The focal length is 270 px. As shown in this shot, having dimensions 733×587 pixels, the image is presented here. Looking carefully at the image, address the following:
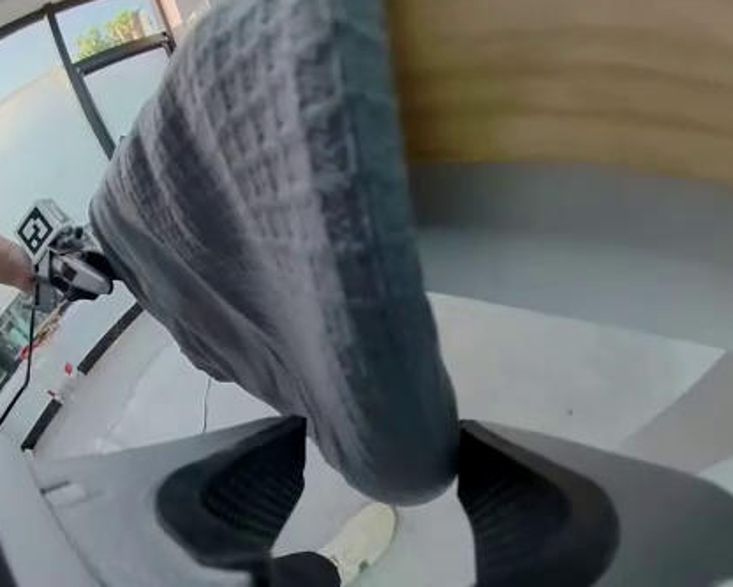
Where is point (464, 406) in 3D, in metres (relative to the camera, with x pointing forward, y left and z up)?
(0.649, -0.260, -0.303)

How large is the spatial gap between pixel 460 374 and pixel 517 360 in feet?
0.554

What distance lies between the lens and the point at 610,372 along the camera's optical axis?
54.6 centimetres

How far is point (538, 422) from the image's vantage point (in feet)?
1.795

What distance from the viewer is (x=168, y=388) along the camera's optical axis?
41.86 inches

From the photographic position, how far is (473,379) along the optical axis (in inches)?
27.29

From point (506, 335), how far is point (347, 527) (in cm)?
69.7

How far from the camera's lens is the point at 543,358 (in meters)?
0.652

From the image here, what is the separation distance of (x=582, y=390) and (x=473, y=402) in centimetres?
29.9

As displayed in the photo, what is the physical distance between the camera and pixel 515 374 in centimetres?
65.6

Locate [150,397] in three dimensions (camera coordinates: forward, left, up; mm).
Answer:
(1049, 1059, -506)

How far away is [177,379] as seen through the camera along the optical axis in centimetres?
109.0

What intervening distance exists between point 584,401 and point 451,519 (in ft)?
1.452

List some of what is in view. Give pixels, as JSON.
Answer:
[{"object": "cloth", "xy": [339, 367]}]

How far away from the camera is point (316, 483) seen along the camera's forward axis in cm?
64.1
